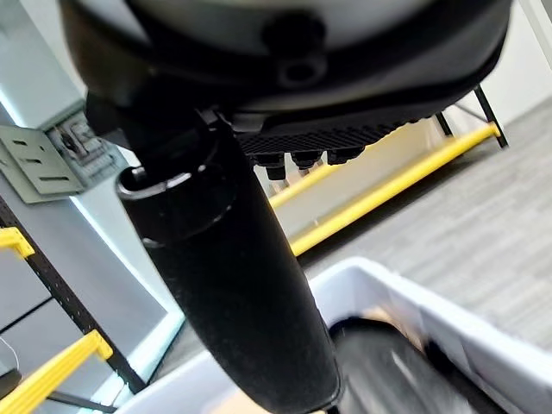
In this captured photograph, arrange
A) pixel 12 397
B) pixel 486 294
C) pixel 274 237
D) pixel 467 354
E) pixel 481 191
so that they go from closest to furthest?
pixel 274 237
pixel 467 354
pixel 12 397
pixel 486 294
pixel 481 191

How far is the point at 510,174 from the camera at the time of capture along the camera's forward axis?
125.9cm

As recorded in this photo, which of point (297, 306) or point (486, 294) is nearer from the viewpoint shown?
point (297, 306)

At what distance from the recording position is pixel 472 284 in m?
0.81

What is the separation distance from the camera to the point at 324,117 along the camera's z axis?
0.06 metres

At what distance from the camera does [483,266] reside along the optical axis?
2.798ft

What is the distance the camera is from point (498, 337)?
20.3cm

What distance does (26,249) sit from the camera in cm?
75.9

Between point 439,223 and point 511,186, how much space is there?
1.079ft

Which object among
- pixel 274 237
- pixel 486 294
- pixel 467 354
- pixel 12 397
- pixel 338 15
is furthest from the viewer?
pixel 486 294

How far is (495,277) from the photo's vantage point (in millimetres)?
783

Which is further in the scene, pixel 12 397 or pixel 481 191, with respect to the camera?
pixel 481 191

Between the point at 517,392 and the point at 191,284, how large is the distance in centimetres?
24.9

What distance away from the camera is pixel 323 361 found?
3.26 inches

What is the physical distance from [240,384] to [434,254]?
1.20 meters

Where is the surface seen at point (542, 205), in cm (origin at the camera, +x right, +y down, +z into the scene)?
(96.9, -3.5, 92.6)

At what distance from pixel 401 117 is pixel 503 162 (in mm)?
1822

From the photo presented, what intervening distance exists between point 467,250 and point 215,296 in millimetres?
1170

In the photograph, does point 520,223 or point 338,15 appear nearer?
point 338,15

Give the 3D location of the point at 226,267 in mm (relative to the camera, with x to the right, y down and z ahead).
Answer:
(-11, 12, 60)

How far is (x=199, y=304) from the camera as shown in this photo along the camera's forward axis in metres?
0.06

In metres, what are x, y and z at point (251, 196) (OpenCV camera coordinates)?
(-0.005, -0.005, 0.061)
